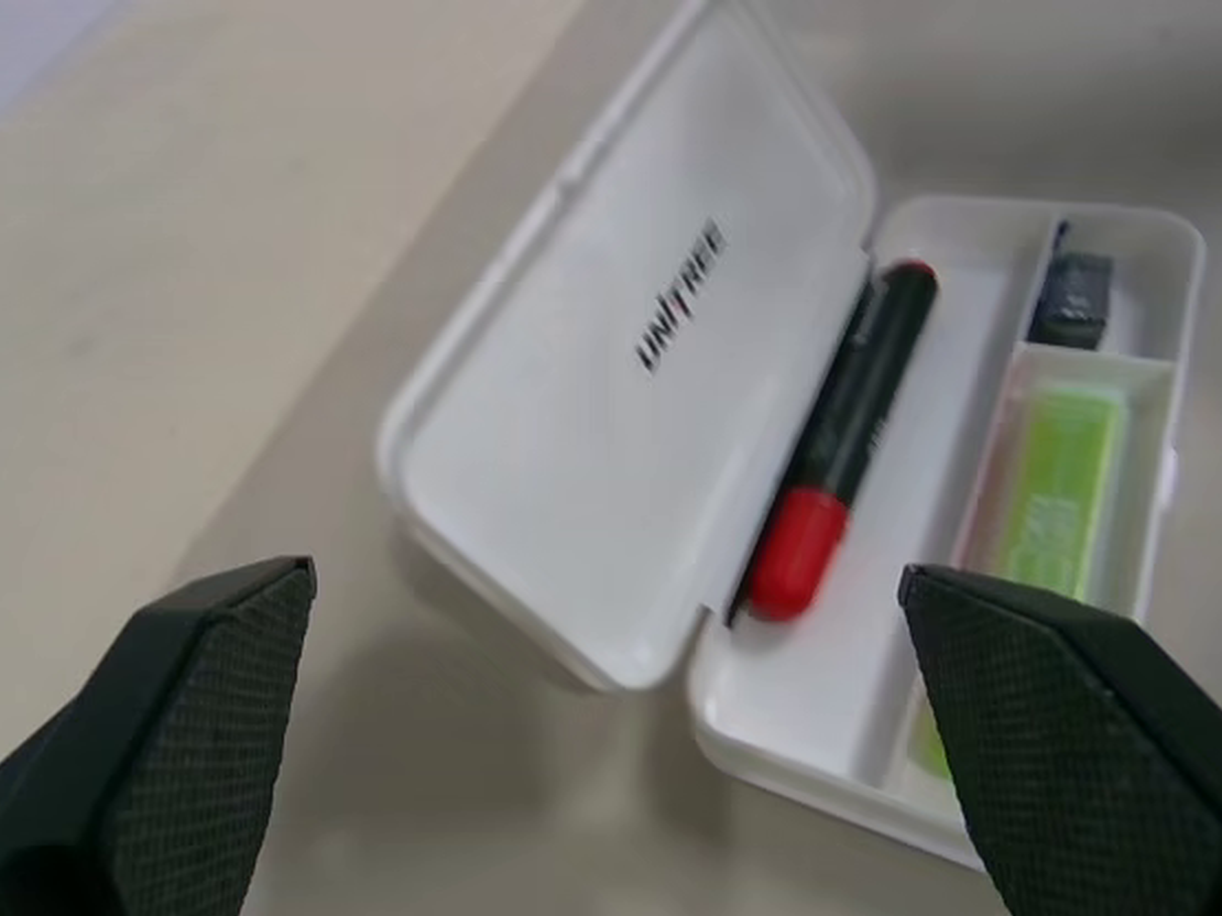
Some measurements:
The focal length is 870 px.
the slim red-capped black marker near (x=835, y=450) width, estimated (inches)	0.6
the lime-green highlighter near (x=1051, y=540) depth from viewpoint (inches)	7.1
